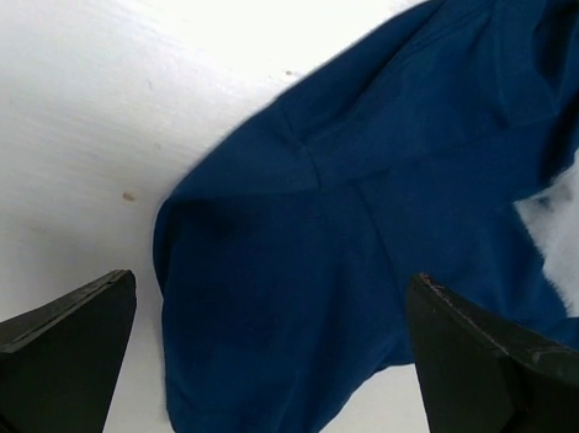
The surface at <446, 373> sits 109 mm from the camera.
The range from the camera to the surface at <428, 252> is 267 mm.
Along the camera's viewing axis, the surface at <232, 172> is 231 mm out.
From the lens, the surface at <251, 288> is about 266 mm away.
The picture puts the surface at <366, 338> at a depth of 279 mm.
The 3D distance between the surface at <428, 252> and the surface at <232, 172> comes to 117 mm.
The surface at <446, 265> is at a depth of 269 mm.
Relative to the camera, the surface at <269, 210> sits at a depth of 255 mm.
